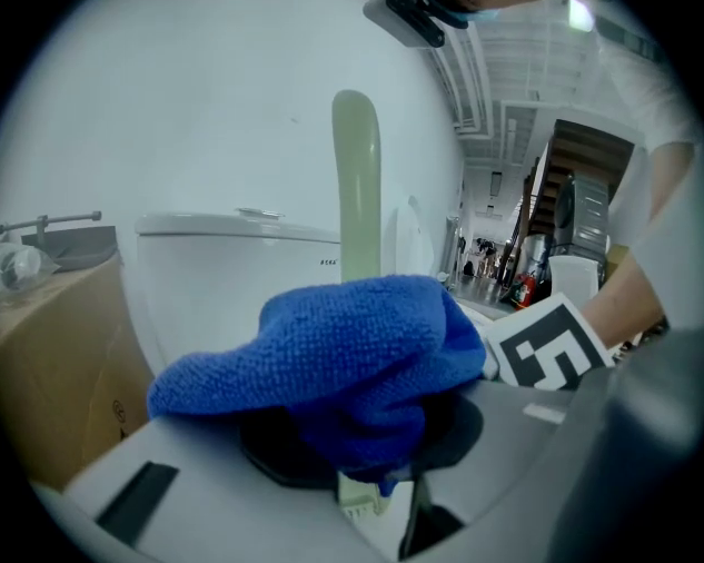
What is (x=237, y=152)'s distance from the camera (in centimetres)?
31.7

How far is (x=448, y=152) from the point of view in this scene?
5.344ft

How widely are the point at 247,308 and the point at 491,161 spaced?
427.8cm

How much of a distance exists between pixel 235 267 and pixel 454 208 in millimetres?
3007

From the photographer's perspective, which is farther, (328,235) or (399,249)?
(399,249)

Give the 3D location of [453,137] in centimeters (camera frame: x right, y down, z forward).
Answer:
(142.9, -205.0, 171.8)

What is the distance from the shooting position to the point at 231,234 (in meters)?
0.20

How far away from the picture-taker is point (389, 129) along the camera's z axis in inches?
28.46

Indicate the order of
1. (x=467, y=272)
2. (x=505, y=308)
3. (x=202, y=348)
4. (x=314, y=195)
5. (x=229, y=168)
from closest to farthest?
(x=202, y=348) → (x=229, y=168) → (x=314, y=195) → (x=505, y=308) → (x=467, y=272)

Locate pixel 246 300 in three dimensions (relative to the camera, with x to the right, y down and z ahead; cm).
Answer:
(-16.9, 3.1, 24.3)

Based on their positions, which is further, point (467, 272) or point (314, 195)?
point (467, 272)

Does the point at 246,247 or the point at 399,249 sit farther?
the point at 399,249

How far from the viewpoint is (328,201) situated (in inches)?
22.66

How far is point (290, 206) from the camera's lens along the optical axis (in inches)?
18.67

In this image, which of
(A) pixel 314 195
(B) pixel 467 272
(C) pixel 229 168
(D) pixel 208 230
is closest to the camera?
(D) pixel 208 230

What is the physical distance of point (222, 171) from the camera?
1.012 ft

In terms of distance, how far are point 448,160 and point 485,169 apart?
2072mm

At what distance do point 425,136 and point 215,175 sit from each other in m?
1.53

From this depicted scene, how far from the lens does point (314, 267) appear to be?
330 mm

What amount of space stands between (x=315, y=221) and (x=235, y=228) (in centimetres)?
37.9

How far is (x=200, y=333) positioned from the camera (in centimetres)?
19.5

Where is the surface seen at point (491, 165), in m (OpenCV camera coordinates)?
(2.800, -2.356, 2.384)

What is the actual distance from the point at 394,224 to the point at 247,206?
2.545 feet
